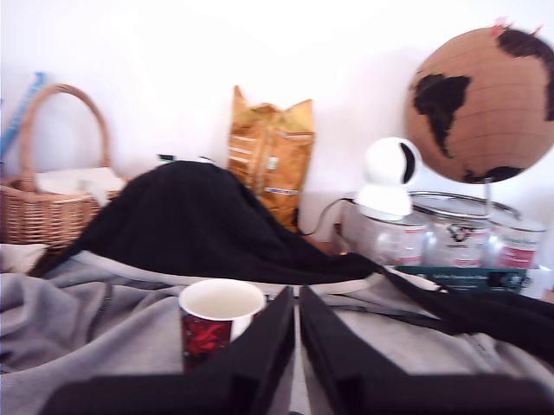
Of point (90, 237) and point (300, 188), the one in front from the camera's view is point (90, 237).
In this image, the depth of point (53, 135) is roughly 67.7 centimeters.
Taking depth into account, point (138, 203) and point (481, 157) are 50.9 centimeters apart.
Going straight from point (93, 276) to point (90, 237) covers 4.9 centimeters.
The camera depth at point (481, 157) is 60.9 centimeters.
Looking through the camera, point (93, 276) is about 46.8 centimeters away.
